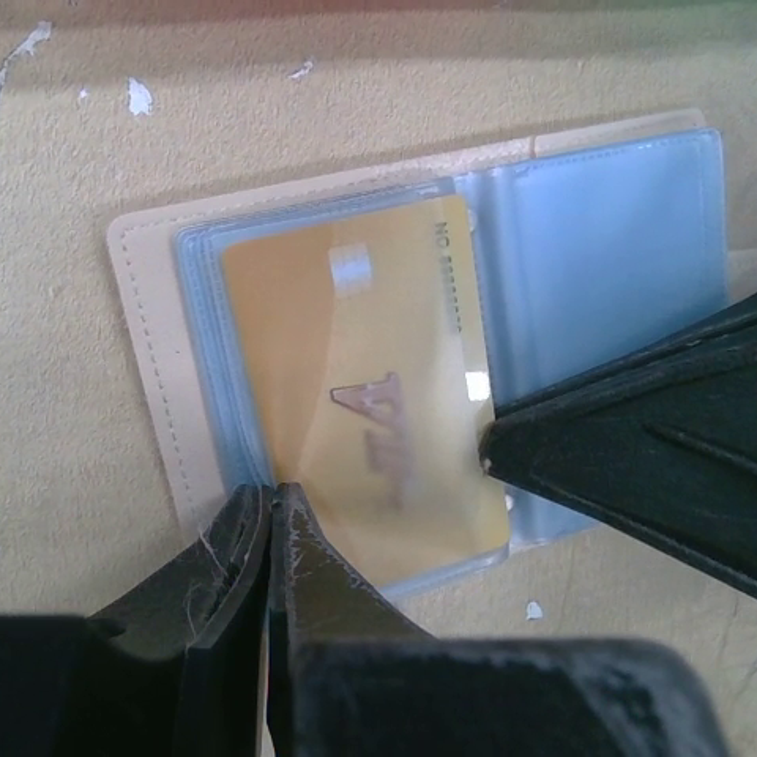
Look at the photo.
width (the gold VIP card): 5.4 cm
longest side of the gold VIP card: 8.7 cm
